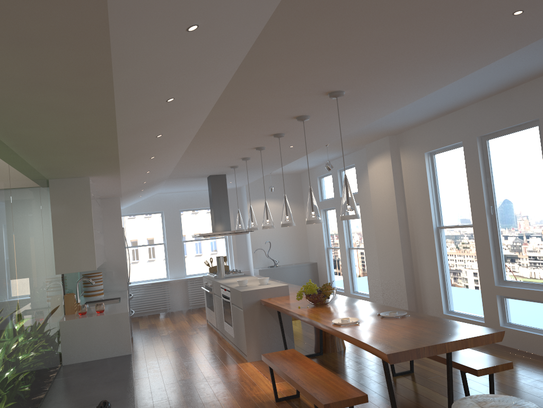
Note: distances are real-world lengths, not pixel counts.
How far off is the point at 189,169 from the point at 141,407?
11.6 ft

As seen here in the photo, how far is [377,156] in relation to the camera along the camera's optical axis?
23.5 ft

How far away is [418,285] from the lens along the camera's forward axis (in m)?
6.62

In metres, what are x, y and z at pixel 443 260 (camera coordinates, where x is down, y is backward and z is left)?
(0.74, -6.16, -2.25)

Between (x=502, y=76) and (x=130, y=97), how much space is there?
11.4 feet

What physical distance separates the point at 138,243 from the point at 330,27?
8.46m

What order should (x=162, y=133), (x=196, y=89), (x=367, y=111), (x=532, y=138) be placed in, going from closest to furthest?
(x=196, y=89), (x=162, y=133), (x=367, y=111), (x=532, y=138)

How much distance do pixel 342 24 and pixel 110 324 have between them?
3896 mm

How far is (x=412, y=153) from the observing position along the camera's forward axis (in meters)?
6.51

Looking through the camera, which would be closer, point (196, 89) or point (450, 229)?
point (196, 89)

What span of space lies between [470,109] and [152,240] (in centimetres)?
707

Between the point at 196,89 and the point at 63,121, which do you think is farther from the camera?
the point at 196,89

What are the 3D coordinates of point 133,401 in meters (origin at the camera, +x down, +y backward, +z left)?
(1.45, -3.45, 1.01)

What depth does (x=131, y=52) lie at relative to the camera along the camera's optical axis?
1919 millimetres

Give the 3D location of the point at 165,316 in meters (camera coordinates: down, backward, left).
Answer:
(2.27, -9.51, 2.14)

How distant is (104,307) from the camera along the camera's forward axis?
549 cm

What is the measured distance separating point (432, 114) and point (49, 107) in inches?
178

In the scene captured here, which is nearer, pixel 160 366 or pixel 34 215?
pixel 34 215

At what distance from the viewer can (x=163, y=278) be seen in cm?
1014

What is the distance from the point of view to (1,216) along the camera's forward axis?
9.46ft

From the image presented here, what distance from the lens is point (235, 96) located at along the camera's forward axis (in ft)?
11.4

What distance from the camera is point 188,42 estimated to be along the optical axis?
6.88 ft

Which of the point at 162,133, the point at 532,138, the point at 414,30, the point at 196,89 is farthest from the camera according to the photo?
the point at 532,138
